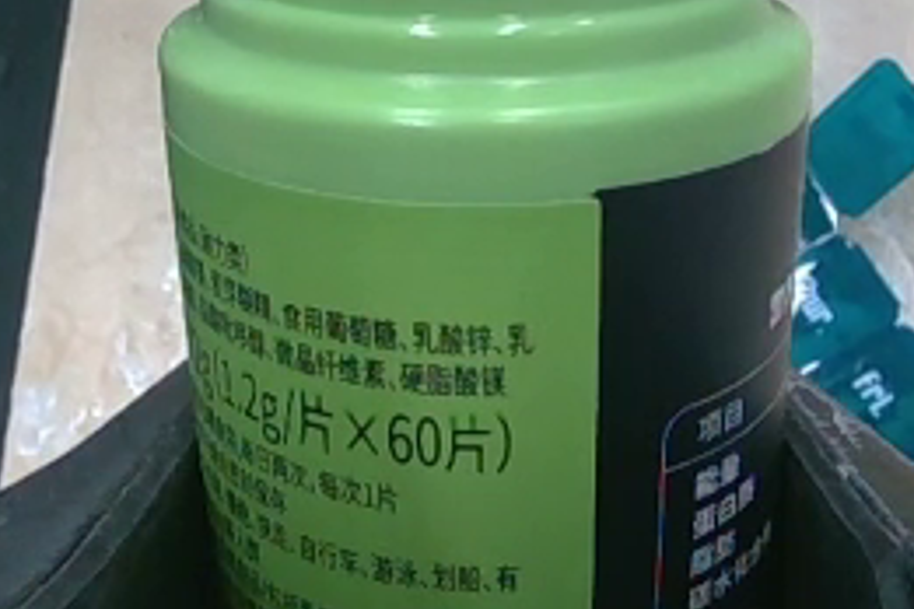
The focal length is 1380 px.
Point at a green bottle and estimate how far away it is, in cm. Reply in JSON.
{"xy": [488, 71], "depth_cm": 8.4}
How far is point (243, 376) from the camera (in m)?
0.10
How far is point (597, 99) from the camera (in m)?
0.08
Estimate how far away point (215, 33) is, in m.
0.09
